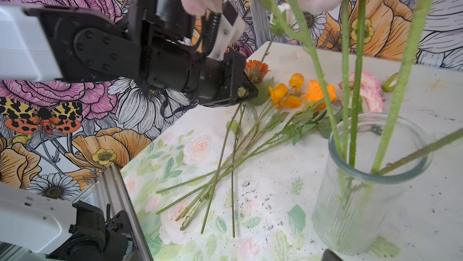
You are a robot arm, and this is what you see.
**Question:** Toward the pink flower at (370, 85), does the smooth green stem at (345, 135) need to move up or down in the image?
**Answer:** up

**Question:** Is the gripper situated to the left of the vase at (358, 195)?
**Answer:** yes

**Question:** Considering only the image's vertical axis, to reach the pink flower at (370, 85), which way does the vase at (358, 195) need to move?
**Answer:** up

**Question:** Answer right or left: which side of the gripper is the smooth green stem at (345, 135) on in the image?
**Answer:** right

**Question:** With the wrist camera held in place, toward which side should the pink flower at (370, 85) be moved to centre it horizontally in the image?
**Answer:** left

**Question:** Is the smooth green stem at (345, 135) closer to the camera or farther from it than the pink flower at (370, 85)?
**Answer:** closer

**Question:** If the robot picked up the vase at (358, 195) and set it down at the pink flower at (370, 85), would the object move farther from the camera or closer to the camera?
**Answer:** farther

